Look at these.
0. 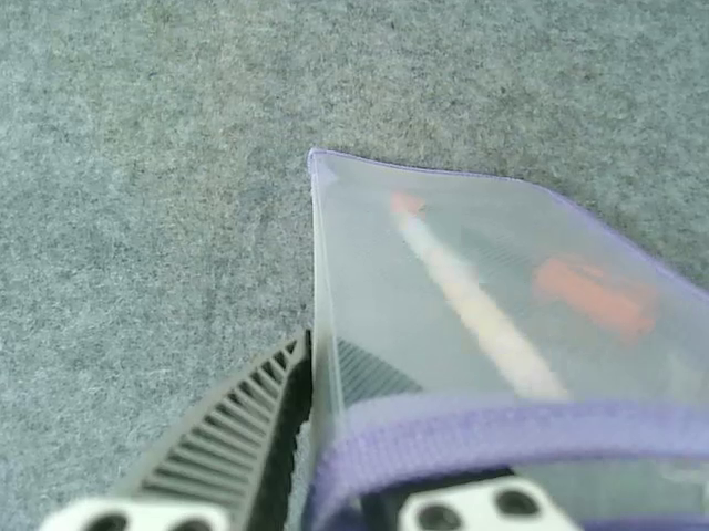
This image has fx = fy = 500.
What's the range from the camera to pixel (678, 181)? Its depth is about 28.0 centimetres.
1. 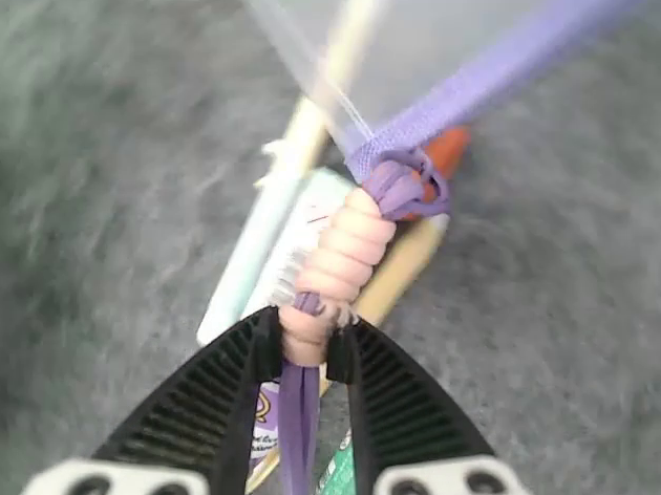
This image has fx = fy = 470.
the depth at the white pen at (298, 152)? Roughly 16.8 centimetres from the viewpoint.
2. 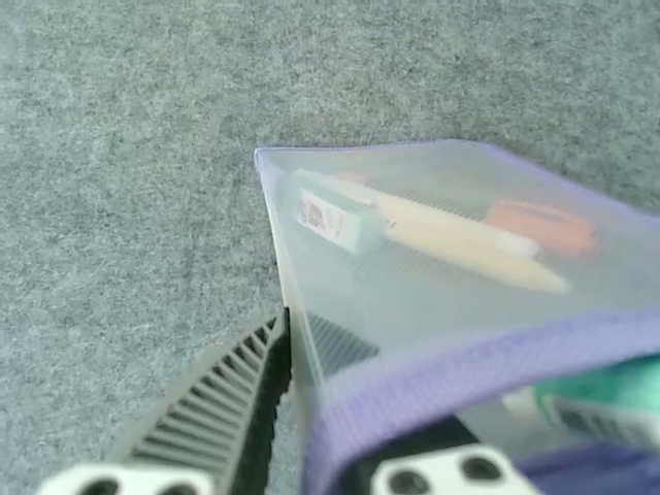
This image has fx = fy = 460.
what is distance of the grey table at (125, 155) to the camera Somewhere near 27.3 centimetres.
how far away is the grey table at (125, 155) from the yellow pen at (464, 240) 19.8 centimetres or so.
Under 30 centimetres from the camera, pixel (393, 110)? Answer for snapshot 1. Yes
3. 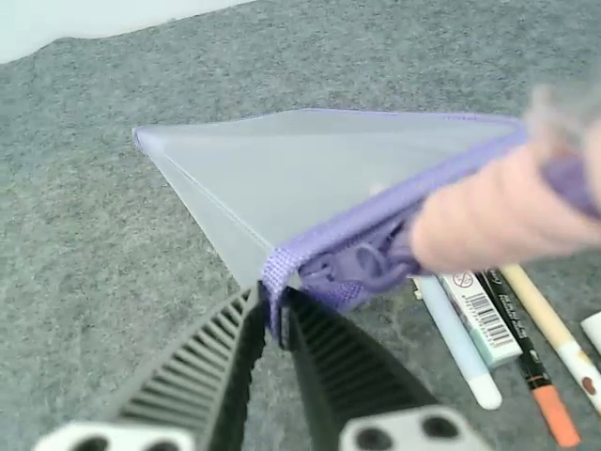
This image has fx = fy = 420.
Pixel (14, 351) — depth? Maybe 24.3 centimetres.
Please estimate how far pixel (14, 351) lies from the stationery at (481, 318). They're about 25.9 centimetres apart.
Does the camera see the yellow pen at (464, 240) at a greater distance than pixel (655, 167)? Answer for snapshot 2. No
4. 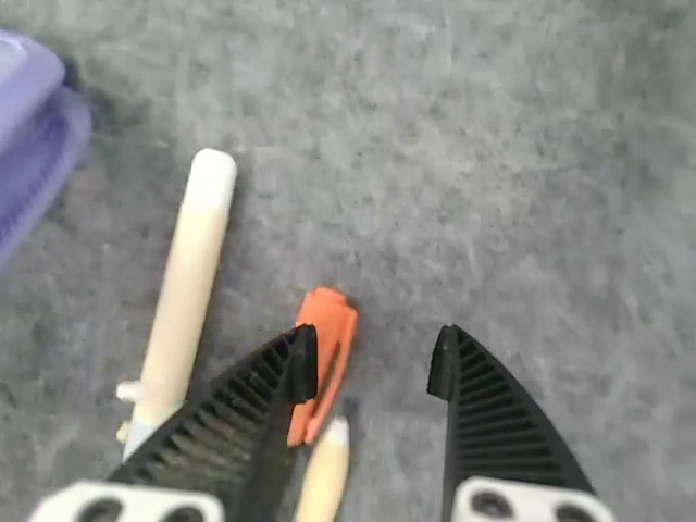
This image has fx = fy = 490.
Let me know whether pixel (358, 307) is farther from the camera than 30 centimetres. No
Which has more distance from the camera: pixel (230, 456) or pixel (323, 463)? Looks like pixel (323, 463).
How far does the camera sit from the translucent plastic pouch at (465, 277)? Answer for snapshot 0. About 23.8 centimetres from the camera.
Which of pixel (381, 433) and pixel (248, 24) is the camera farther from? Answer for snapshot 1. Pixel (248, 24) is further.
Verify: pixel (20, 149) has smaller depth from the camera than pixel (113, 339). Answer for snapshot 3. No
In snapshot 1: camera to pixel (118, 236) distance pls Maybe 18.0 centimetres.
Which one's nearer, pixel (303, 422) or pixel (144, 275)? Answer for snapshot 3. Pixel (303, 422) is in front.
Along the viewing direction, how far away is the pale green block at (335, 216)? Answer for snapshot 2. About 24.6 centimetres.
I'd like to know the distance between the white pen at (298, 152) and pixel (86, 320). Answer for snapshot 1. About 10.3 centimetres, straight-line.
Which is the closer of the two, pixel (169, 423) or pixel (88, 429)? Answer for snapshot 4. Going with pixel (169, 423).
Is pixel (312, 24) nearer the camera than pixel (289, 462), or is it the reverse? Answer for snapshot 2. Pixel (289, 462) is closer to the camera.
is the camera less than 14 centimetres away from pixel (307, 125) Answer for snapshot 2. No
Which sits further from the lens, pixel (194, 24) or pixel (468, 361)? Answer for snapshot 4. Probably pixel (194, 24).
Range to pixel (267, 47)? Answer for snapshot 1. Maybe 17.4 centimetres.
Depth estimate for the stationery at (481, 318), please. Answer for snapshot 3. It's about 21.7 centimetres away.
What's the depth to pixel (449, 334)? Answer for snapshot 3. Maybe 22.2 centimetres.
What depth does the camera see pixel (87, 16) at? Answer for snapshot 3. Around 40.8 centimetres.
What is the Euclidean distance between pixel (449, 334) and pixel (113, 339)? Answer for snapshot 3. It comes to 18.6 centimetres.
